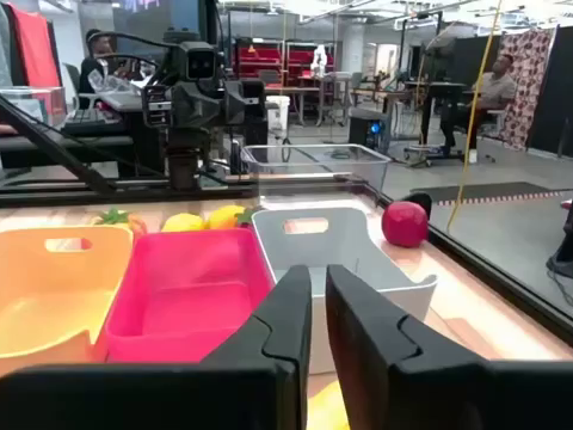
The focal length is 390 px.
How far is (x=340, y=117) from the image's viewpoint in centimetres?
493.7

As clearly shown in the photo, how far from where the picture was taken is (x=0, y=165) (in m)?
0.875

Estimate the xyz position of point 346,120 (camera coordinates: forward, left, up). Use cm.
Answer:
(490.4, -75.7, 119.3)

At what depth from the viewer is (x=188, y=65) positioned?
21.98 inches

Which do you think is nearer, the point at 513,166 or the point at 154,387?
the point at 154,387

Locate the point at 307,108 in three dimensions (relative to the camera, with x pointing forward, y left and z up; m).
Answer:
(4.896, -0.261, 1.342)

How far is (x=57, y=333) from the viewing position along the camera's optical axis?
0.352 metres

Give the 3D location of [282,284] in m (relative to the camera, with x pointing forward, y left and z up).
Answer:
(0.090, 0.001, -0.016)

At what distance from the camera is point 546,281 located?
2.215 m

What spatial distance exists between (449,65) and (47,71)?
4.355 metres

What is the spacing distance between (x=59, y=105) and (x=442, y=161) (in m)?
4.429

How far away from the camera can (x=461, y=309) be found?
42.0 cm

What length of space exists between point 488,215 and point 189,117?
127.29 inches

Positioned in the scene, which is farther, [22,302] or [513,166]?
[513,166]

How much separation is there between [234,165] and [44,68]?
12.401 feet

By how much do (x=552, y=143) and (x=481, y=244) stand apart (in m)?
3.794

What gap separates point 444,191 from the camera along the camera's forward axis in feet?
11.907

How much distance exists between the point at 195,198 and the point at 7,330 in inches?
16.26

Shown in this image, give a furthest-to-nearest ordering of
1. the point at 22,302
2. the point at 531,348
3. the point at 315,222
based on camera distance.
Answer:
the point at 315,222
the point at 22,302
the point at 531,348

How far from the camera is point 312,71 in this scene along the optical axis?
4751mm

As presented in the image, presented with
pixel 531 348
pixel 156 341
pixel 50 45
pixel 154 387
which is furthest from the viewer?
pixel 50 45

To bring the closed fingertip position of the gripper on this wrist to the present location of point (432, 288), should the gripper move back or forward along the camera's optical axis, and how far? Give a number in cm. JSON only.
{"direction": "forward", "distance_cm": 19.8}

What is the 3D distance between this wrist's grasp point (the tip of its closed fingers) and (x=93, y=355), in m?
0.219

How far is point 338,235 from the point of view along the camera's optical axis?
0.479 meters

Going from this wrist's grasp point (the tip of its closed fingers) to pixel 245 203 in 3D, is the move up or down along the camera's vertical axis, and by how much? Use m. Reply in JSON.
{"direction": "up", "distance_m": 0.040}

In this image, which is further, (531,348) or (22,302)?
(22,302)

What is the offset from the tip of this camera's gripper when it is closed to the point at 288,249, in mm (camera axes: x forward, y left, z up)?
(362, 7, -22)
